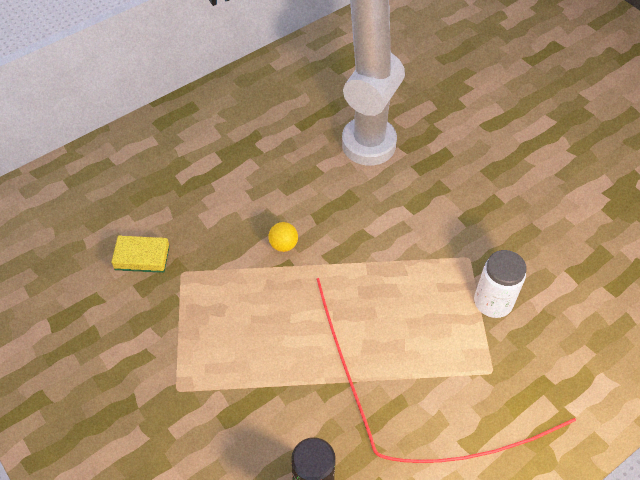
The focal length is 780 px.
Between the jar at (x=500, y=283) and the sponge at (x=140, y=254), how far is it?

The distance is about 2.2 ft.

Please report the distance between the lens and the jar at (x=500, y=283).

4.4 ft, roughly.

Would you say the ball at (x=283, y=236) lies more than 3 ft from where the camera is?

yes

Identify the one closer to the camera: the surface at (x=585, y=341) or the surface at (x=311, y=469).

The surface at (x=311, y=469) is closest.

